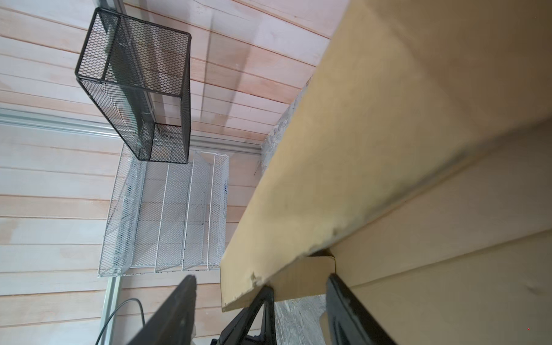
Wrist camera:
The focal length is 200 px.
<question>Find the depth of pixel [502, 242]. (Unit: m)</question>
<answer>Around 0.168 m</answer>
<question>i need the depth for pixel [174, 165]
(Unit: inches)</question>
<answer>Around 26.5 in</answer>
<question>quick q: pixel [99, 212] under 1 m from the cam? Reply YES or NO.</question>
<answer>YES</answer>
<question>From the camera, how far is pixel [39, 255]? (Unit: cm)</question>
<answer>Around 50.9 cm</answer>
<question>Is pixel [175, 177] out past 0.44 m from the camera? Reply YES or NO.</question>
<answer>YES</answer>
